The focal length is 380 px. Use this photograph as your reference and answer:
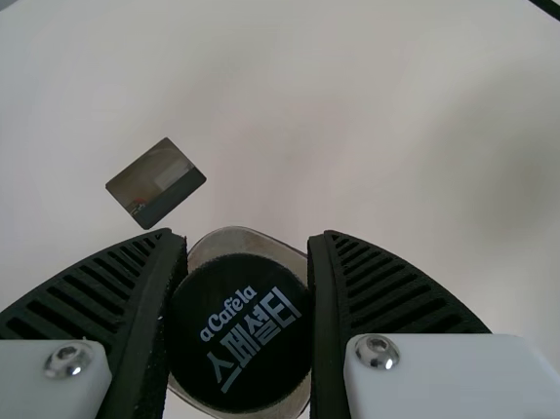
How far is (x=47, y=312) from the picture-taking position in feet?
0.27

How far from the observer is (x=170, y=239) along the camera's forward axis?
0.12 m

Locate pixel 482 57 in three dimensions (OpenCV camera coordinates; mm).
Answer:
(186, -140, 349)

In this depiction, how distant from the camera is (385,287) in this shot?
0.303ft

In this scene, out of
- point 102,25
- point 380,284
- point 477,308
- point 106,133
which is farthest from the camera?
point 102,25

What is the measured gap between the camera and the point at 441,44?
1.150ft

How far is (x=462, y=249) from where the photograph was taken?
0.961ft

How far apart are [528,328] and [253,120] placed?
0.26m

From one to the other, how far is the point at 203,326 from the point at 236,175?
0.701 ft

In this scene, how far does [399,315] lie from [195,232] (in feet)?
0.72

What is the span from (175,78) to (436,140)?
0.749 ft

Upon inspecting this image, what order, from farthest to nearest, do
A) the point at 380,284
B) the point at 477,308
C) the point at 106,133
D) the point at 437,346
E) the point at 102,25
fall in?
the point at 102,25 → the point at 106,133 → the point at 477,308 → the point at 380,284 → the point at 437,346

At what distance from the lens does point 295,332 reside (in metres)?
0.10

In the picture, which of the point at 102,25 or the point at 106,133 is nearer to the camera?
the point at 106,133

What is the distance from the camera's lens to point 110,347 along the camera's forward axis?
0.07 m

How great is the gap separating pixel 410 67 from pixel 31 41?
1.104ft

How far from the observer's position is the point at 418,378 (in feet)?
0.21

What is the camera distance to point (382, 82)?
334 millimetres

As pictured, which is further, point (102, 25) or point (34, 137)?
point (102, 25)

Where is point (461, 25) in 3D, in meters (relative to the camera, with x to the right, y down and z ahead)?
(0.172, -0.174, 0.358)

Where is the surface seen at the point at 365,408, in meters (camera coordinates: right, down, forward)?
(0.013, 0.031, 0.059)

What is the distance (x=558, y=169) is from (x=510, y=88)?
8.2 cm

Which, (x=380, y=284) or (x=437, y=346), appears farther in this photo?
(x=380, y=284)
